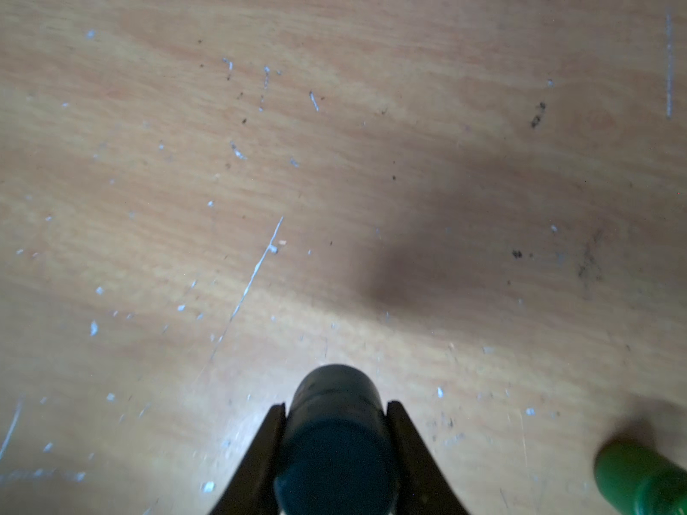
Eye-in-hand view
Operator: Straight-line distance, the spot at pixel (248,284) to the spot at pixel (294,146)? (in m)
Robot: The distance is about 0.076 m.
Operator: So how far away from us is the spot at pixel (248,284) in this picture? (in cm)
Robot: 15.8 cm or so.
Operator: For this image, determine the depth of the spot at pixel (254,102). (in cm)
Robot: Roughly 16.0 cm.
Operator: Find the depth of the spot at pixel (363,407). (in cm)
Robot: Approximately 7.1 cm.
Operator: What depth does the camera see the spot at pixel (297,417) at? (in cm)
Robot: Somewhere near 7.0 cm.
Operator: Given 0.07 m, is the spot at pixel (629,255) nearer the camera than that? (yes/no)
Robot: No.
